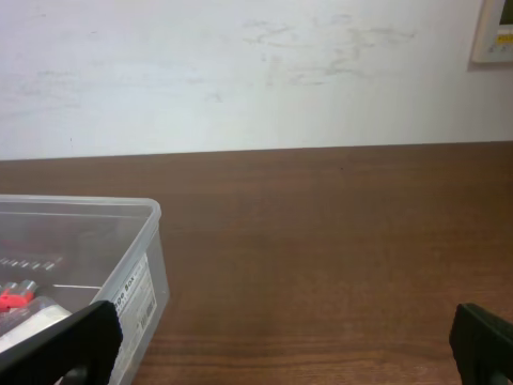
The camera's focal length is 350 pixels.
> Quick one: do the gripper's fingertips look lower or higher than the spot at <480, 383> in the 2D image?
higher
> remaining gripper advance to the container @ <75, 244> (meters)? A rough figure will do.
approx. 0.19 meters
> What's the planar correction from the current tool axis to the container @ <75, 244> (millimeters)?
left 188 millimeters, down 101 millimeters
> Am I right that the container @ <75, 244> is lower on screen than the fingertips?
no
